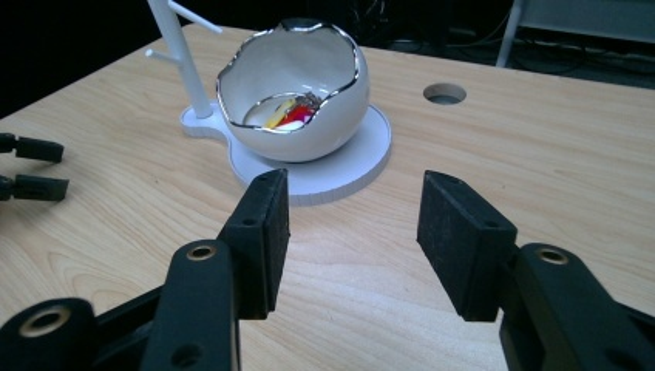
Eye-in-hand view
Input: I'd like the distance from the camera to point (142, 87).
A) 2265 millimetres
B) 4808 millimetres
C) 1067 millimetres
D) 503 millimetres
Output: D) 503 millimetres
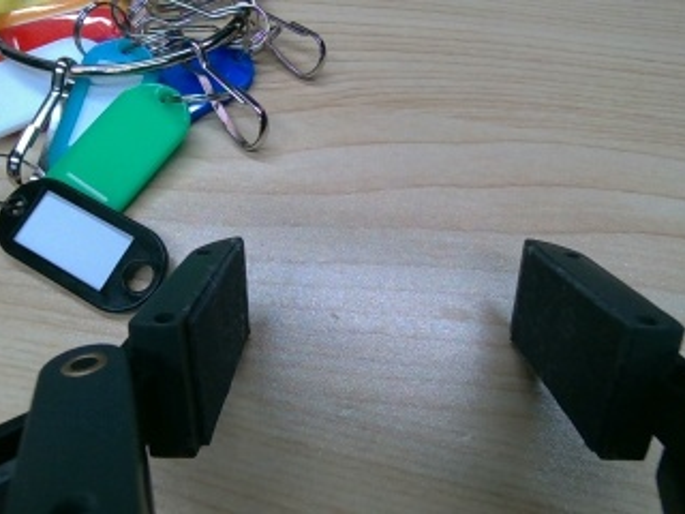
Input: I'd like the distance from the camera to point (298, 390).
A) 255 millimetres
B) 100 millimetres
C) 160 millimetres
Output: B) 100 millimetres
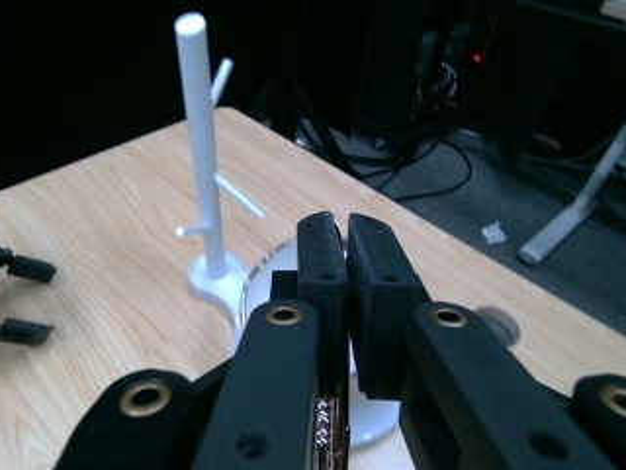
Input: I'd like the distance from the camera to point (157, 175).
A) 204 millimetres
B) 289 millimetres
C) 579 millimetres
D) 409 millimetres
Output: C) 579 millimetres
